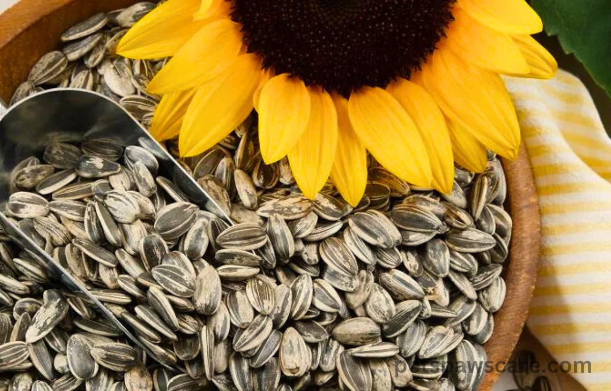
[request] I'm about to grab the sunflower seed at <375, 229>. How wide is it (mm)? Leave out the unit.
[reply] 9
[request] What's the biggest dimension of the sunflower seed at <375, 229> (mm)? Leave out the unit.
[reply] 15
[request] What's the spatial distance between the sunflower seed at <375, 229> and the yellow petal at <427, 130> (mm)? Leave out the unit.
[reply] 30
